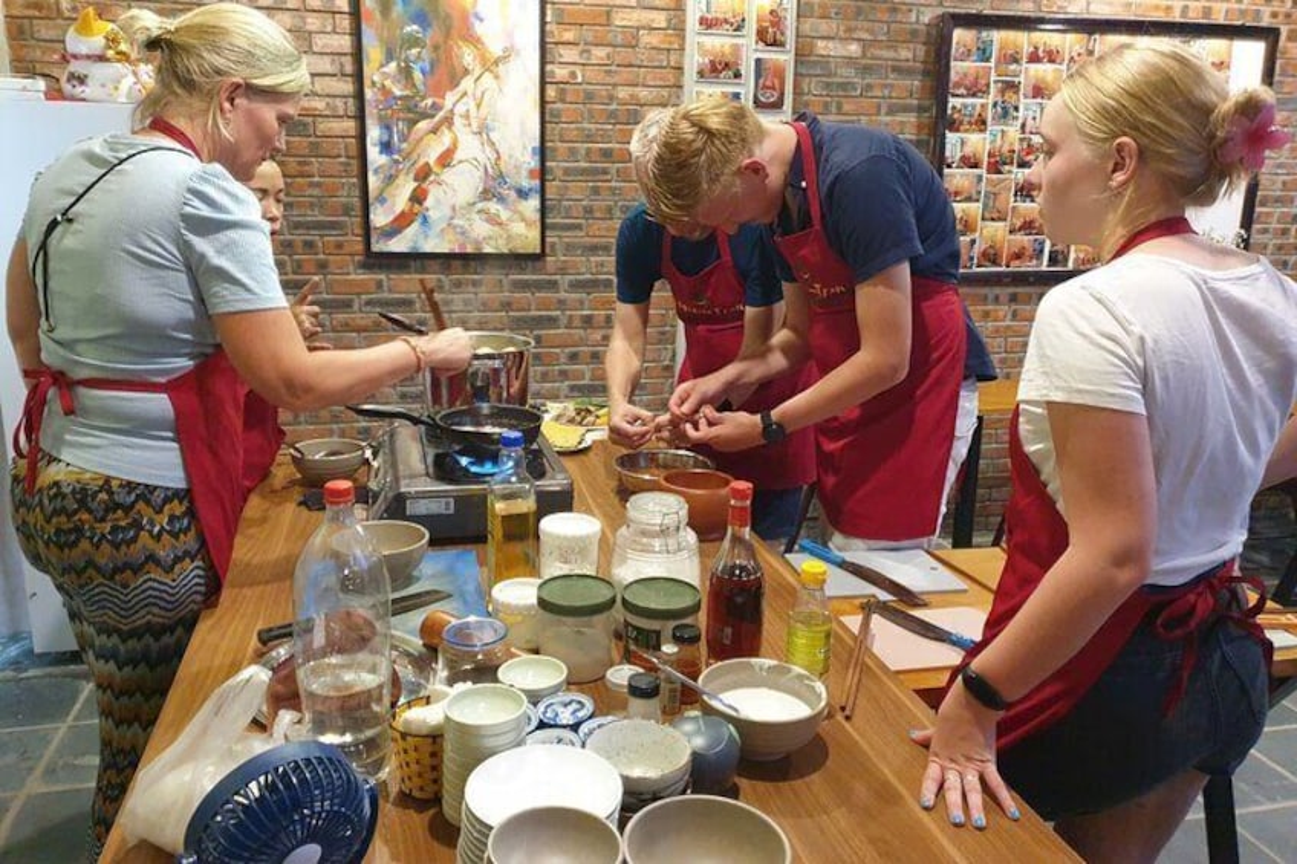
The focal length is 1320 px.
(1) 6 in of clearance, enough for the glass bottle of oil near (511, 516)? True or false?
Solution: true
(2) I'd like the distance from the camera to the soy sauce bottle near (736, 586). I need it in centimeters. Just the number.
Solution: 163
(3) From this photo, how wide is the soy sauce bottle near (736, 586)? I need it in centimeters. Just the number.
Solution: 7
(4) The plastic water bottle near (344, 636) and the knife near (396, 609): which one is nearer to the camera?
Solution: plastic water bottle
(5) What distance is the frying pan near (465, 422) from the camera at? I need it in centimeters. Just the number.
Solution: 218
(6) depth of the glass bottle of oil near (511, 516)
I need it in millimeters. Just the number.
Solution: 1833
